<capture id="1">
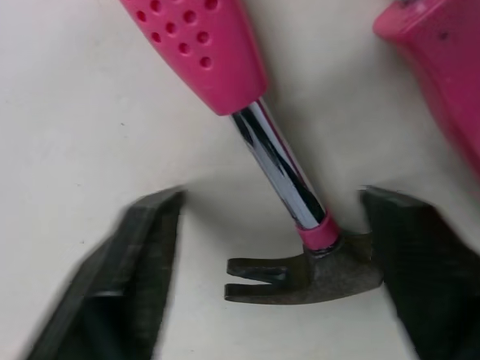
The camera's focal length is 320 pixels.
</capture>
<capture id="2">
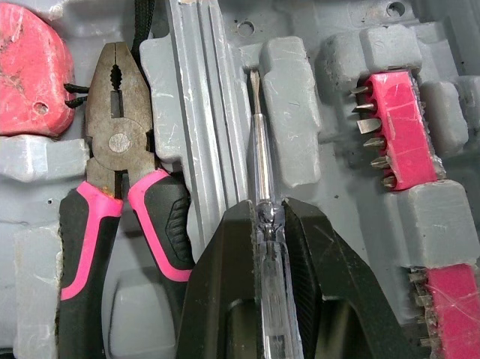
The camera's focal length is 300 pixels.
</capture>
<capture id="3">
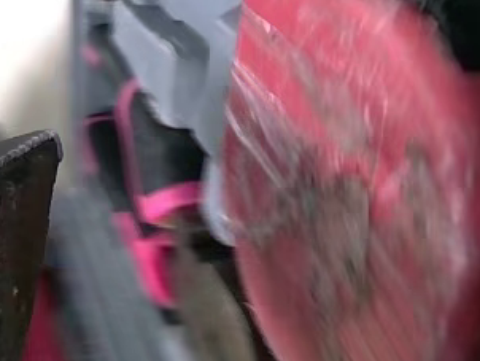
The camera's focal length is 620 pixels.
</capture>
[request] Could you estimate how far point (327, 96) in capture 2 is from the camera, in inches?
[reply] approx. 5 in
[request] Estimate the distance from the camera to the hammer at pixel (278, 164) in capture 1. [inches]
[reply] approx. 3 in
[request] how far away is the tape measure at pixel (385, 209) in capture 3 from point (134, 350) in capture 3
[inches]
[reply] approx. 4 in
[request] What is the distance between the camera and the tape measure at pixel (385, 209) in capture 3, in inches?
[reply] approx. 3 in
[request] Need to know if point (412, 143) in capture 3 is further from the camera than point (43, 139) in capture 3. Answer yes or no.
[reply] no
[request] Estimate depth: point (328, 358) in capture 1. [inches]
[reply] approx. 6 in
